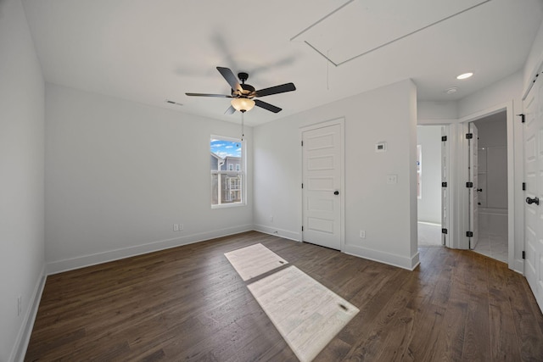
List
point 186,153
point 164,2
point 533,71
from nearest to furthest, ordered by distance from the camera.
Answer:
point 164,2 < point 533,71 < point 186,153

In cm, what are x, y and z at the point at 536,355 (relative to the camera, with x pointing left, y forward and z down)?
(-188, 149, 124)

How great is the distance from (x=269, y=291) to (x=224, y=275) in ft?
2.42

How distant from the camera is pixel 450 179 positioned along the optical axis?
3752mm

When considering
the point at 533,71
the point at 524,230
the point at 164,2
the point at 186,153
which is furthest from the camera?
the point at 186,153

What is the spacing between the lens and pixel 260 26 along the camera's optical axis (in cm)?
189

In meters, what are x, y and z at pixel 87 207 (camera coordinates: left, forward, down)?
(2.77, 3.16, 0.40)

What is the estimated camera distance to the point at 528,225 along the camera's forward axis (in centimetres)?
253

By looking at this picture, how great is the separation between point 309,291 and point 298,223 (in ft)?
6.62

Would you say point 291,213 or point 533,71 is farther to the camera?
point 291,213

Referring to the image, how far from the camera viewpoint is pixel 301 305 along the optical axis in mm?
2105

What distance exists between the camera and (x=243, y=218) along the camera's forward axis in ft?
17.0

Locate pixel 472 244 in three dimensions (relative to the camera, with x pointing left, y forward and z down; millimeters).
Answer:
(-3556, 3715, 1128)

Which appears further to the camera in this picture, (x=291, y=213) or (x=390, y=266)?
(x=291, y=213)

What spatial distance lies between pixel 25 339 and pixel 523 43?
207 inches

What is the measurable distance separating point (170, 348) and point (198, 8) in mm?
2678

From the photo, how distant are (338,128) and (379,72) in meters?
1.11

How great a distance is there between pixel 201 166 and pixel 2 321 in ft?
11.1

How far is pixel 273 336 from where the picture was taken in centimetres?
170

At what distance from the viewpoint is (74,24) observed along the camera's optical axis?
187 centimetres

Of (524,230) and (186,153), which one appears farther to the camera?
(186,153)

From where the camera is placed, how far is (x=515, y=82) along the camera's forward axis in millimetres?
2793

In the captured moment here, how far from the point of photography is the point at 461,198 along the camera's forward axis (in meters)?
3.68
